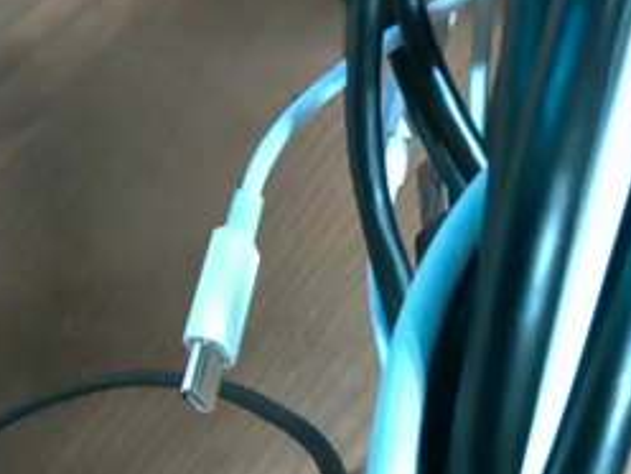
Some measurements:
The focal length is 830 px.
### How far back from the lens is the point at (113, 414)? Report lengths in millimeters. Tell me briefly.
The depth of the point at (113, 414) is 282 mm.

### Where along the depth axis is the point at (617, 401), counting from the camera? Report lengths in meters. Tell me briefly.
The z-distance from the camera to the point at (617, 401) is 0.067 m.

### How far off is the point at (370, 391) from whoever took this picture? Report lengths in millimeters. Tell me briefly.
The z-distance from the camera to the point at (370, 391) is 284 mm.

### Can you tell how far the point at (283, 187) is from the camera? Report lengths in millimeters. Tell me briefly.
From where the picture was taken, the point at (283, 187) is about 308 mm away.

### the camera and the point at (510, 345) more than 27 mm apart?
yes

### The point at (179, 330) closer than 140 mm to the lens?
no

